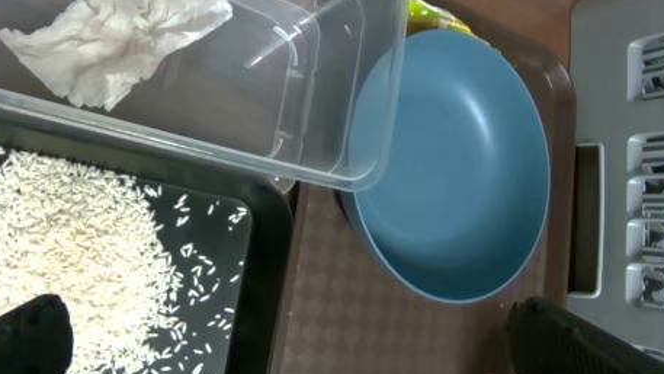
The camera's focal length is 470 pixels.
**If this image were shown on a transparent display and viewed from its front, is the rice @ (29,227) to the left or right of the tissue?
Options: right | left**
left

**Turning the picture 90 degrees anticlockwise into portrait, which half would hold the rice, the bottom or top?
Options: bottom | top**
bottom

